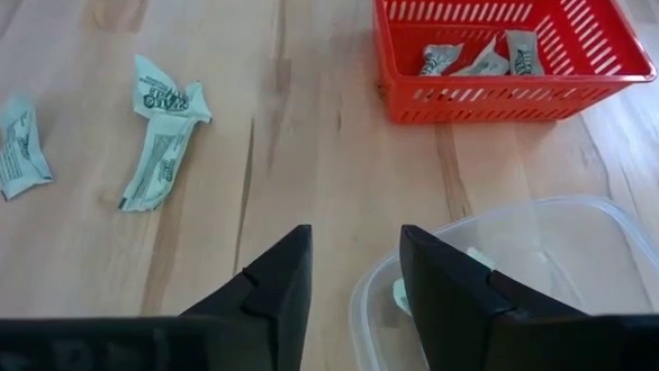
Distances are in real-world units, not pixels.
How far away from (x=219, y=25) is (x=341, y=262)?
0.192 m

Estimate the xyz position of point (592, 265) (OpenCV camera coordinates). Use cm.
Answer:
(15.0, 4.6, 20.9)

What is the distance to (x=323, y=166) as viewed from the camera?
223mm

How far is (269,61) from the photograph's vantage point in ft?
0.835

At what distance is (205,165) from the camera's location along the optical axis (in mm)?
217

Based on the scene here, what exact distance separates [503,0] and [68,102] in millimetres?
304

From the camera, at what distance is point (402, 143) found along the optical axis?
23.4 centimetres

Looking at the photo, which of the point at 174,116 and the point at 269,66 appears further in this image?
the point at 269,66

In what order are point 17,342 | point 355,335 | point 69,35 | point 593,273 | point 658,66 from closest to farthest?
point 17,342 < point 355,335 < point 593,273 < point 69,35 < point 658,66

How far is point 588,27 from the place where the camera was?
236mm

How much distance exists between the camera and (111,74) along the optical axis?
9.41 inches

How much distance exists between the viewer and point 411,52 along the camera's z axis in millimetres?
264

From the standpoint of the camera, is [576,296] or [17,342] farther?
[576,296]

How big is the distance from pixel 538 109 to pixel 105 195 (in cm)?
26.2

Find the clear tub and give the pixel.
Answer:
[557, 262]

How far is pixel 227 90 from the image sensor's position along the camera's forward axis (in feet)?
0.792

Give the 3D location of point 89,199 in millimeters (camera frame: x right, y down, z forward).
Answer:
(-133, 8, 202)

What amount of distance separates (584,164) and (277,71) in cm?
21.2
